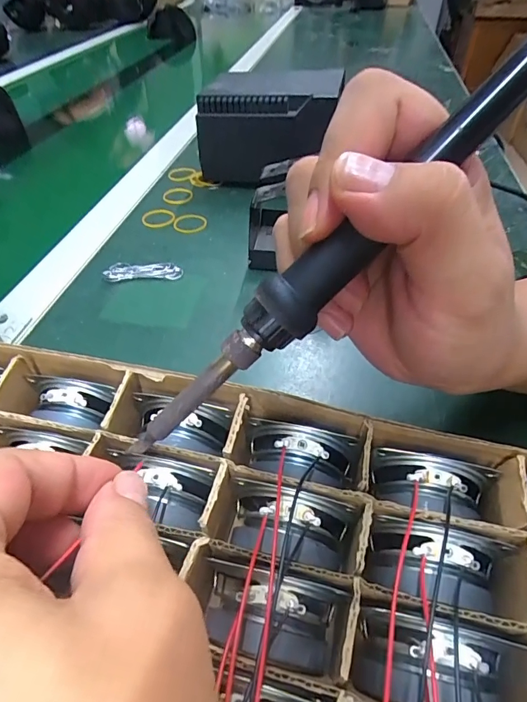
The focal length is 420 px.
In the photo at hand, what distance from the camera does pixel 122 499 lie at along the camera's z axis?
132 mm

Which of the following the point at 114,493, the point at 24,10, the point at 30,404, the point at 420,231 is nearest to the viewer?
the point at 420,231

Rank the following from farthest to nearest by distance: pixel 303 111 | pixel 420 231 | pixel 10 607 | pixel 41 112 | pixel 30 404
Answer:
pixel 41 112, pixel 303 111, pixel 30 404, pixel 420 231, pixel 10 607

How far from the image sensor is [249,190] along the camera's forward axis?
454mm

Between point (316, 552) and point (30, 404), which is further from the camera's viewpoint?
point (30, 404)

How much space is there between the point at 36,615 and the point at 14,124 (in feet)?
2.261

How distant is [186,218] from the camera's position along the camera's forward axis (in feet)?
1.329

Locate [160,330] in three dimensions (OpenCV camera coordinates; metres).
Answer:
(-0.073, -0.015, 0.295)

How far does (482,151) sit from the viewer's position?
1.742 feet

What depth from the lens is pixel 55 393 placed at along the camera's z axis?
19.3 cm

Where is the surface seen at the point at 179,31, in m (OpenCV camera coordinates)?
(-0.200, -0.765, 1.006)

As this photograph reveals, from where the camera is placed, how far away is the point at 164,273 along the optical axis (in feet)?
1.113

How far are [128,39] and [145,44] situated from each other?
0.063 metres

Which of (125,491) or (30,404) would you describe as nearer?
(125,491)

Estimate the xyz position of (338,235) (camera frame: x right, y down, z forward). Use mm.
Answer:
(23, -36, 130)

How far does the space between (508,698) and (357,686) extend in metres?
0.047

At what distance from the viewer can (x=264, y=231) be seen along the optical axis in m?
0.385

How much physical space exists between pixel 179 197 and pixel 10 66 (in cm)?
85.3

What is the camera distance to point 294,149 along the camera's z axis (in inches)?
16.84

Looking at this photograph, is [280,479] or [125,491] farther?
[280,479]

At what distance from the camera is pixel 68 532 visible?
0.426 ft

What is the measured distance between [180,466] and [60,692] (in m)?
0.103

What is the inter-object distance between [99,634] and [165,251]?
1.073 feet
